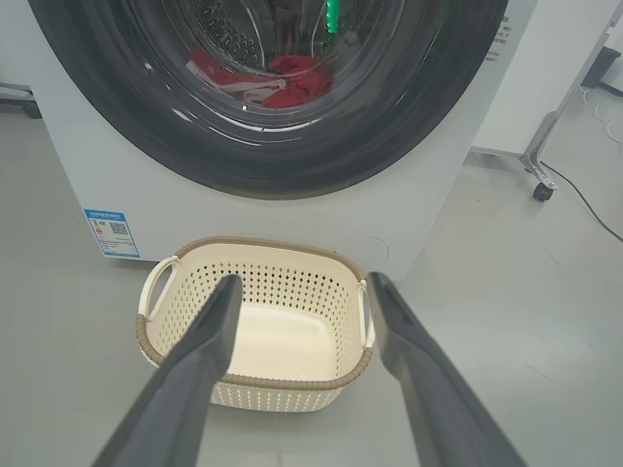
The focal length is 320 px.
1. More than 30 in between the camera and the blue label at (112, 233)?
No
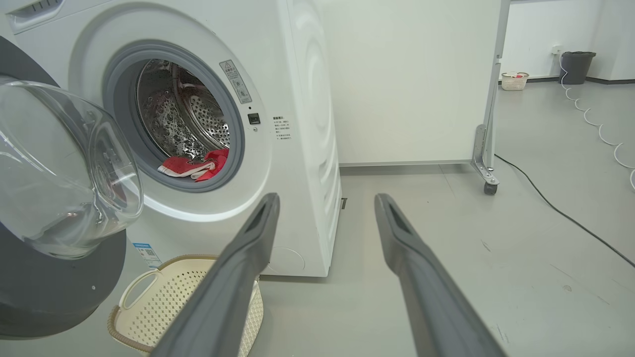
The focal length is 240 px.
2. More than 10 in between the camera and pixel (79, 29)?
Yes
